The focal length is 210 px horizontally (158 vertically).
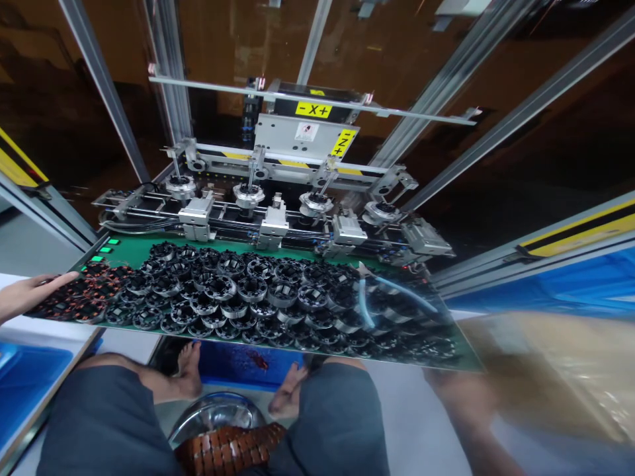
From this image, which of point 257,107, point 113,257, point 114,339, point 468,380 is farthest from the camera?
point 114,339

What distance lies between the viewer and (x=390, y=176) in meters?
0.633

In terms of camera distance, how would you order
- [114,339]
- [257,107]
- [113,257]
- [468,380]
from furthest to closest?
1. [114,339]
2. [468,380]
3. [257,107]
4. [113,257]

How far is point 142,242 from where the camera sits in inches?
17.09

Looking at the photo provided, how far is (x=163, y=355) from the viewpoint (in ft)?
2.557

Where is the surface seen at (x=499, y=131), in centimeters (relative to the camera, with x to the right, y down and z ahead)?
(46.0, -38.3, 73.1)

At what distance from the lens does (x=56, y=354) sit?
0.928ft

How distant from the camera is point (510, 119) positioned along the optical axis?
71.7 centimetres

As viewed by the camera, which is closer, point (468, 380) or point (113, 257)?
point (113, 257)

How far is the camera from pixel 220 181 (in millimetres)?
1038

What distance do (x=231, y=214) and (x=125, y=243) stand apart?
31.8 cm

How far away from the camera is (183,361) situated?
2.292ft

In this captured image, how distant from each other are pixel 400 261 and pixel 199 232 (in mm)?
517

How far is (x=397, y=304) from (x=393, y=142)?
1065 millimetres

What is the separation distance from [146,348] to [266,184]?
1050 millimetres

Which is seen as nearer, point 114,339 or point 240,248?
point 240,248

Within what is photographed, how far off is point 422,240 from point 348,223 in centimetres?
16.6

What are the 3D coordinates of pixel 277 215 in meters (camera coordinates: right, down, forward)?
(-0.093, -0.070, 0.467)

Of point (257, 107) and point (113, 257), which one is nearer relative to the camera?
point (113, 257)

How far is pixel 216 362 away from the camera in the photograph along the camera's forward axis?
944mm

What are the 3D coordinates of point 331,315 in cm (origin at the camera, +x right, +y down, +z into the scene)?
(1.8, 17.8, 38.0)

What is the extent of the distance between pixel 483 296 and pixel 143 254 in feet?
3.341

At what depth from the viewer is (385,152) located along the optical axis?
1162 millimetres
